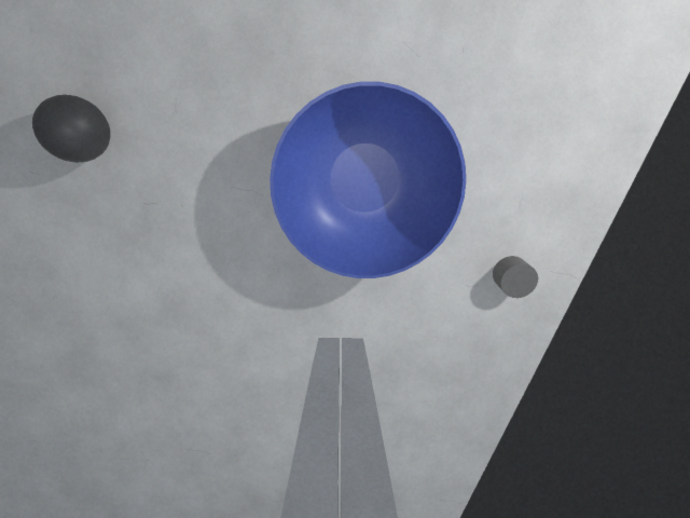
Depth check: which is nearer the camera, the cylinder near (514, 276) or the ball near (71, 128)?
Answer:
ball
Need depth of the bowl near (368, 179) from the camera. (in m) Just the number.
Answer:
0.389
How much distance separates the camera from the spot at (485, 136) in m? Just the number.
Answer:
0.380
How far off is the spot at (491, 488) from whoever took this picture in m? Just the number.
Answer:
1.619
